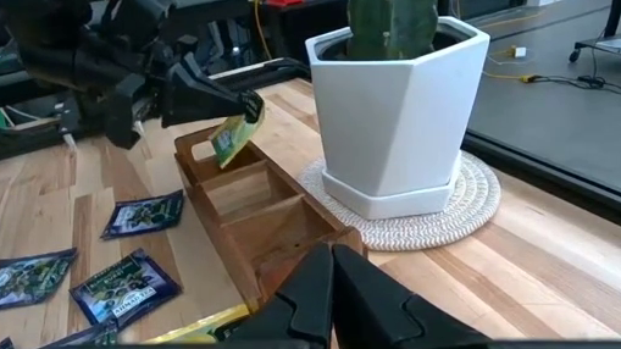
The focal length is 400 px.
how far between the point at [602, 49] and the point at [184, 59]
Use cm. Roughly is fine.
The point at [602, 49] and the point at [184, 59] are 376cm apart.
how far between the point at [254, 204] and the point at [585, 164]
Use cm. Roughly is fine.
The point at [254, 204] and the point at [585, 164] are 220cm apart.
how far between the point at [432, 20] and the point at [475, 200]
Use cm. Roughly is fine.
The point at [432, 20] and the point at [475, 200] are 16cm apart.
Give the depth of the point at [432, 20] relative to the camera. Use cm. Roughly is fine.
Along the camera's viewing axis, the point at [432, 20] is 29cm out.
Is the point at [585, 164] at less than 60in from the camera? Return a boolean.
False
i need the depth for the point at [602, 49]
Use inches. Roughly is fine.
The range from the camera to the point at [602, 49] is 124in.
